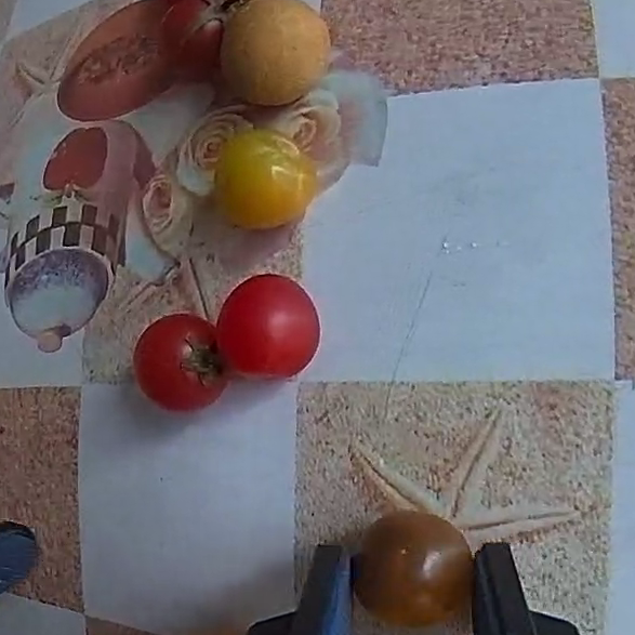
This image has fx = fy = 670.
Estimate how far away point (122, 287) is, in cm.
15.9
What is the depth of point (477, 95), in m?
0.13
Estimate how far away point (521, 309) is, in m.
0.13
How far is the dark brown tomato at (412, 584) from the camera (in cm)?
12.2
